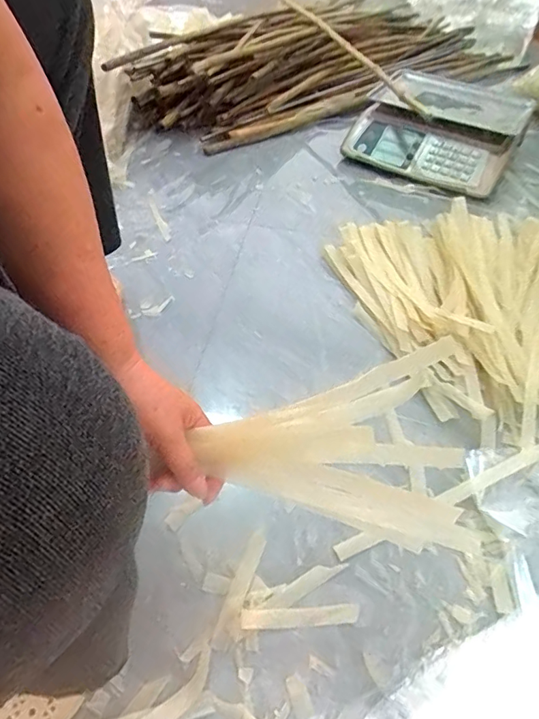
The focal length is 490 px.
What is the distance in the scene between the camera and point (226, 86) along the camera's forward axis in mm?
1165

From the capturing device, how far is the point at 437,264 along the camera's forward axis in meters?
0.82

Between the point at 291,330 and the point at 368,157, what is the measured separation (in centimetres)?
55.7

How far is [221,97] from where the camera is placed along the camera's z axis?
1173 mm

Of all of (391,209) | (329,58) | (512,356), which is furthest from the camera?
(329,58)

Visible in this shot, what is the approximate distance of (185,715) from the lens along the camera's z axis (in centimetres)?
41.2

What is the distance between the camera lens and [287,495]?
40.4cm

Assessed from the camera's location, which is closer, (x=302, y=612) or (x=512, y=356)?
(x=302, y=612)

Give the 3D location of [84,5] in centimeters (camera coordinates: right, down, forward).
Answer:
(-17.7, -33.9, 46.7)

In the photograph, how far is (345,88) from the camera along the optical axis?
123.2 cm

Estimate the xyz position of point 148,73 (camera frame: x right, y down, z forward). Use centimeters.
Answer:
(-27.8, -65.5, 111.9)

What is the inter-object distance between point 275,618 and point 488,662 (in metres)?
0.20

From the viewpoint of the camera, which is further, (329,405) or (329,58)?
(329,58)

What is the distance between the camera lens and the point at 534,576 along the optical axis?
0.51 meters

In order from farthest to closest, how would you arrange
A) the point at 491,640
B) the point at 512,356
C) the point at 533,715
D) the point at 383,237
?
the point at 383,237 → the point at 512,356 → the point at 491,640 → the point at 533,715

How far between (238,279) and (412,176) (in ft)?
1.65

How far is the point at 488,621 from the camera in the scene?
0.48 meters

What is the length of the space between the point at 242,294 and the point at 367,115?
62.9cm

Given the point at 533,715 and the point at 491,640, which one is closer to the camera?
the point at 533,715

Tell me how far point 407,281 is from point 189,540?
537 millimetres

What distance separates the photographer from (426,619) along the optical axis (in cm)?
48.0

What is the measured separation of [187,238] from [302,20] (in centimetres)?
89.5

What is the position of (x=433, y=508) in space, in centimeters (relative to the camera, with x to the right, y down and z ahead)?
(12.7, 11.6, 37.7)
